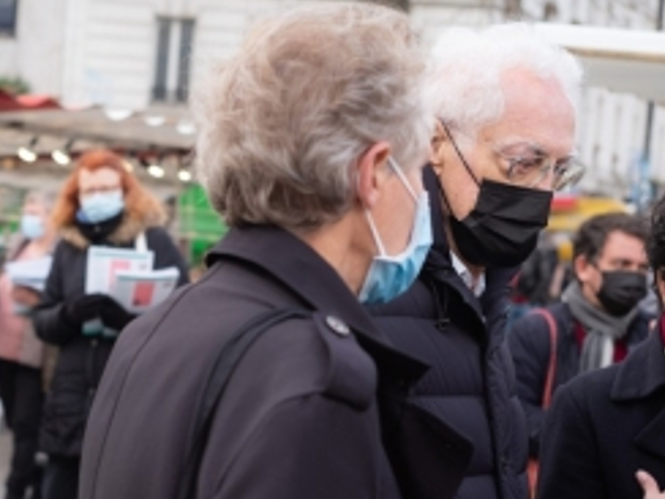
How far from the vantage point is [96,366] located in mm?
6675

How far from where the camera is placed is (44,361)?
828 cm

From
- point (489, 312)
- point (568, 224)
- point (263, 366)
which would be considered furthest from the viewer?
point (568, 224)

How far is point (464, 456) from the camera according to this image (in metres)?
1.91

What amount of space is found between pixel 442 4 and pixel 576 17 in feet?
13.8

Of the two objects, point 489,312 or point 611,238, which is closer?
point 489,312

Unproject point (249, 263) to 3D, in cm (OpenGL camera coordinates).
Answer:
(-11, -2, -192)

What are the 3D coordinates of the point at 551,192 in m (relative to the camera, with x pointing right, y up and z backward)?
(0.42, 0.11, -2.91)

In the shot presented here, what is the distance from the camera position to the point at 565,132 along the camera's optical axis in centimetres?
294

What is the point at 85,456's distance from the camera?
2048 mm

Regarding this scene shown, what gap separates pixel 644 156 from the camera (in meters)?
20.4

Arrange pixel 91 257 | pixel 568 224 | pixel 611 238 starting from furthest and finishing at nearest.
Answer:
pixel 568 224 > pixel 91 257 > pixel 611 238

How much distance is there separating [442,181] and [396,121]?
3.12ft

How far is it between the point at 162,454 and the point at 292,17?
61 centimetres

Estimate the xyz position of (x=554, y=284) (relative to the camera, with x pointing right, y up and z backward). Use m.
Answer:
(2.30, -0.38, -15.67)

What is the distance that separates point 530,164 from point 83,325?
13.4 feet

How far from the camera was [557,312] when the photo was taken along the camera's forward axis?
17.8ft

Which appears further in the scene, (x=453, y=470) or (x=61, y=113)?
(x=61, y=113)

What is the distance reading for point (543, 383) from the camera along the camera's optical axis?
16.3 ft

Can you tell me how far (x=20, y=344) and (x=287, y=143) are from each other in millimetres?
6804

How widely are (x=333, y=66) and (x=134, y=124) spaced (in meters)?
11.7

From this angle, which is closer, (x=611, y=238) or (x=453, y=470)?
(x=453, y=470)

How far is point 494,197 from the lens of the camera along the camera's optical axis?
2.82 meters
